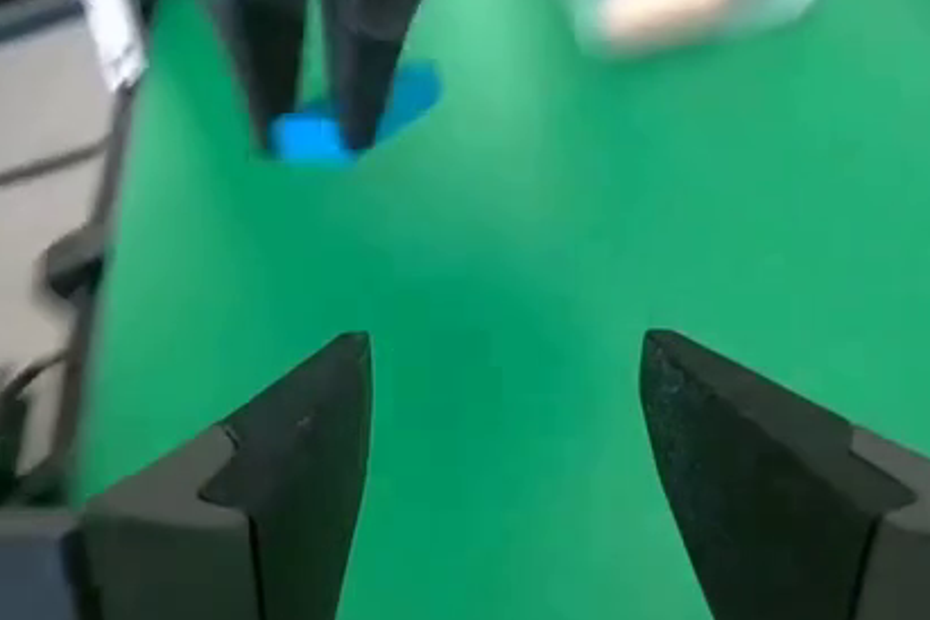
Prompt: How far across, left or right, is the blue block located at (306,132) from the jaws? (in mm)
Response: left: 53 millimetres

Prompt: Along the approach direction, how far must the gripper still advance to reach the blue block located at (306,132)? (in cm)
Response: 14.2 centimetres

